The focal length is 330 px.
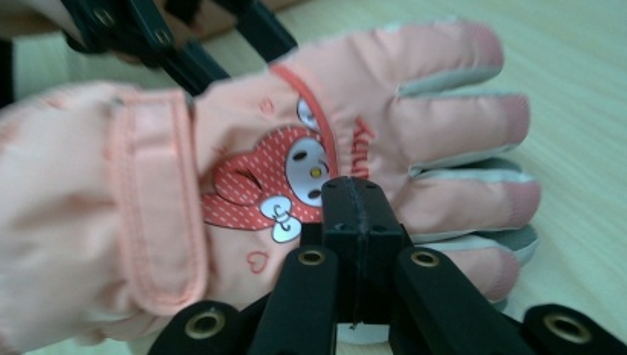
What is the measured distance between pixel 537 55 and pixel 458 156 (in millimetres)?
181

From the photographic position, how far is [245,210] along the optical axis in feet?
0.392

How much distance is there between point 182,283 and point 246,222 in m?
0.029

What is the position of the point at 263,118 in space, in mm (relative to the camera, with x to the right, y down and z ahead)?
(-18, -21, 118)

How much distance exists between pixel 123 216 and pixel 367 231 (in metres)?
0.081

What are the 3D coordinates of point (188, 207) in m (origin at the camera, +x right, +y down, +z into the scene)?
(-0.042, 0.010, 0.111)

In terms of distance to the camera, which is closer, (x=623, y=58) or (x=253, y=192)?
(x=253, y=192)

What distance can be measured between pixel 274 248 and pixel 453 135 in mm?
69

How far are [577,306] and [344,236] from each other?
0.139 meters

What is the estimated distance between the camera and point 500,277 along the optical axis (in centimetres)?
11.3

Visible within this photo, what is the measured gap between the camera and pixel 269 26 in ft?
0.650

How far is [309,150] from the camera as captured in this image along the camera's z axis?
122mm

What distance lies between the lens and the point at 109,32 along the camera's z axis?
148mm

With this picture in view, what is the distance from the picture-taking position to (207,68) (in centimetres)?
16.4

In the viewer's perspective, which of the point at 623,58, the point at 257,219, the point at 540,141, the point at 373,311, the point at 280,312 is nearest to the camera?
the point at 280,312

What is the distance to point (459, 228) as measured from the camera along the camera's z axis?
116 millimetres

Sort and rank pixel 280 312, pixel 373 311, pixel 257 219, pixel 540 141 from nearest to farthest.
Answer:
1. pixel 280 312
2. pixel 373 311
3. pixel 257 219
4. pixel 540 141

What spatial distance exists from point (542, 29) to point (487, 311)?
0.918ft

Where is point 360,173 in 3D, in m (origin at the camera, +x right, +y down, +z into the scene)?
(0.015, -0.001, 0.109)

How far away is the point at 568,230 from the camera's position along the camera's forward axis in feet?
0.544

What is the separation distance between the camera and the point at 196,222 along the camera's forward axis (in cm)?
11.1

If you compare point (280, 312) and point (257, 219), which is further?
point (257, 219)

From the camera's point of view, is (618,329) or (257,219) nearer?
(257,219)
